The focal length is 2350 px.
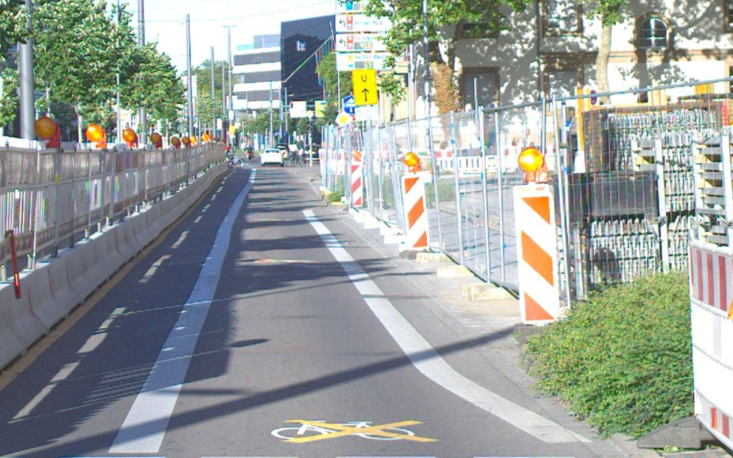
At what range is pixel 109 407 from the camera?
557 inches

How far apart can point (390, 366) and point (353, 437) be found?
4237mm

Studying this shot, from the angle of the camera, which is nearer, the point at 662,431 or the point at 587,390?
the point at 662,431

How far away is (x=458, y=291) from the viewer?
2657cm

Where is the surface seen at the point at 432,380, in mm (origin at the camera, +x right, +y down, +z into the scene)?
(453, 1028, 16076)

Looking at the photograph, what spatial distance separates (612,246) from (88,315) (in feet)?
16.1

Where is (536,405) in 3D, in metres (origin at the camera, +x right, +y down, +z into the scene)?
(1.04, 1.08, 14.52)

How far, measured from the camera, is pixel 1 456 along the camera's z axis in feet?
38.9

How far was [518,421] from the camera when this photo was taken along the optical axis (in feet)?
44.5

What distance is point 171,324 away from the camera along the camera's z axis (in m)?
21.1

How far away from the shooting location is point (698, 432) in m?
12.0

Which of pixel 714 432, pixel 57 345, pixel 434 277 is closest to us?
pixel 714 432

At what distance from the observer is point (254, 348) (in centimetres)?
1871

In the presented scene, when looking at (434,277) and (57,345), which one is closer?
(57,345)

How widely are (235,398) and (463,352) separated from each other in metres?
3.93

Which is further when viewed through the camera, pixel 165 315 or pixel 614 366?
pixel 165 315

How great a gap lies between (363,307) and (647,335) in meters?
9.57

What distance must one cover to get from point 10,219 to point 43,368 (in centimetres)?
111

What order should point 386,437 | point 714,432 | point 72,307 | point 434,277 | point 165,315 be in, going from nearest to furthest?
point 714,432 → point 386,437 → point 72,307 → point 165,315 → point 434,277

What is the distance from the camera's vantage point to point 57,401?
1445 cm

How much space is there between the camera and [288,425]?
13.3m

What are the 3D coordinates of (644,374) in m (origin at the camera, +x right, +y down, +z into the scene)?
(1.54, 0.80, 13.06)

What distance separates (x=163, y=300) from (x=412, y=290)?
356 centimetres
